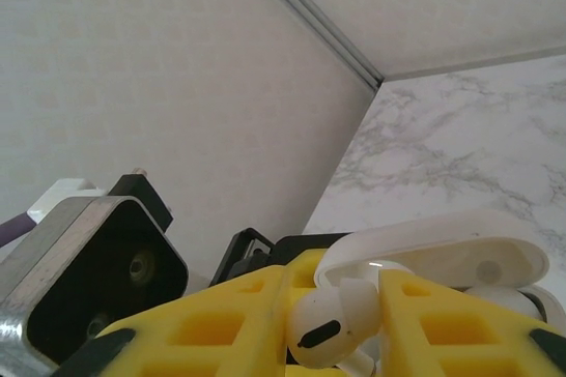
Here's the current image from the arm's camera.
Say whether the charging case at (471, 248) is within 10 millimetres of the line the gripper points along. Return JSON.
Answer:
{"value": false}
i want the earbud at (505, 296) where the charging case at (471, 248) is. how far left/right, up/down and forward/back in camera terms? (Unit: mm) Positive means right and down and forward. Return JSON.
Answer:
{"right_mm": -8, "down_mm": -12, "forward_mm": -1}
